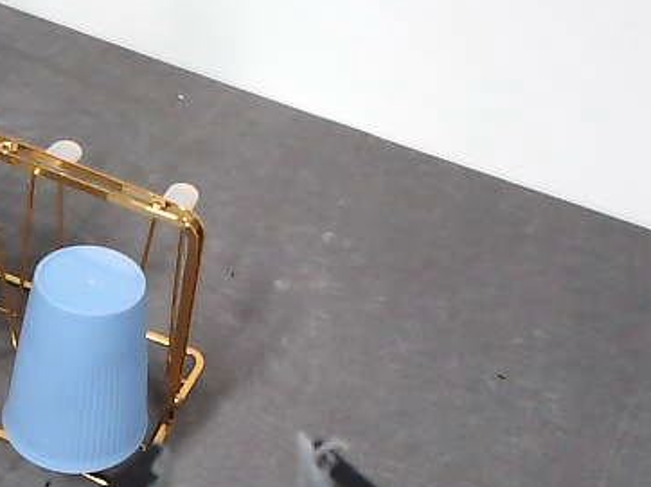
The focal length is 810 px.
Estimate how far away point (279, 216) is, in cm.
70.8
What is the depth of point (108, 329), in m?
0.394
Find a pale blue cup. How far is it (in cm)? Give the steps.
Pixel: (78, 394)
Edges: (74, 247), (74, 471)
Size in the image = 471 - 247 = 224 px
Physical size ≈ 12.3 cm
Depth = focal length · physical size / size in the image = 810 · 12.3 / 224 = 44.5 cm
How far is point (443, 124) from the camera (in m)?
0.809
